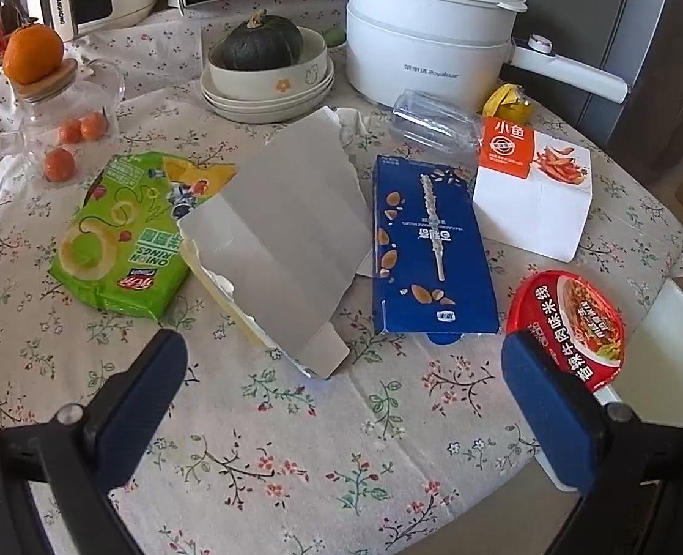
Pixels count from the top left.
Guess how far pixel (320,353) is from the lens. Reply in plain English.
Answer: Its depth is about 10in.
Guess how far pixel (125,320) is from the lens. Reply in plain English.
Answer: Its depth is about 11in.
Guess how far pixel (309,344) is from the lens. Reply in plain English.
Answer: Its depth is about 10in.
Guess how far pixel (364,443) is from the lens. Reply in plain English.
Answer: Its depth is about 9in.
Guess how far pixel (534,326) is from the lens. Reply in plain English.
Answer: Its depth is about 11in.
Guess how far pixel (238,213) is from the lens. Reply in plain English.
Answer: Its depth is about 9in.
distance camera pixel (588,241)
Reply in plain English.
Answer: I'd say 13in.
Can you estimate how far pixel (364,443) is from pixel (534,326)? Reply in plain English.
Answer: It comes to 6in.
